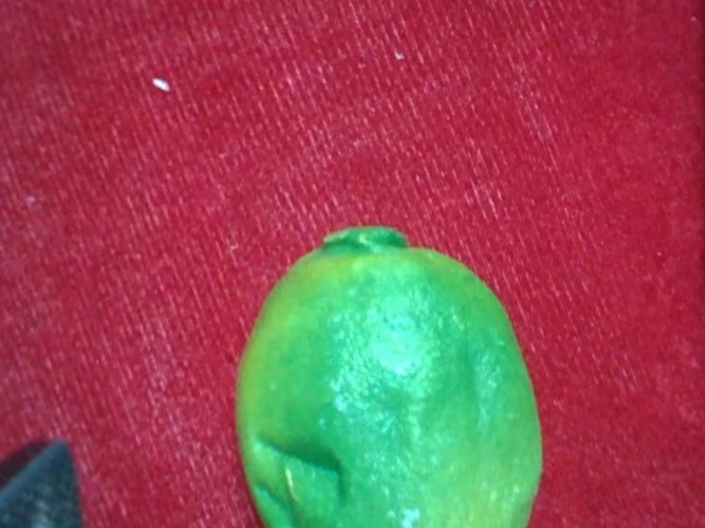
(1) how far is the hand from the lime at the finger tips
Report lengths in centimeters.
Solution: 3.5 cm
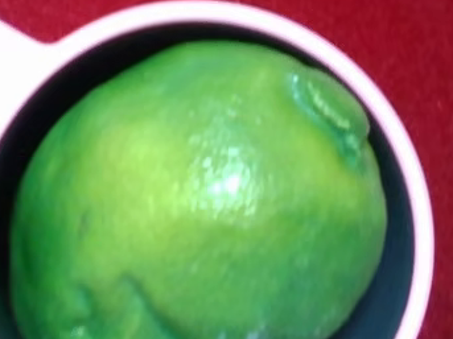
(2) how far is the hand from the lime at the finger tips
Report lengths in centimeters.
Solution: 1.3 cm
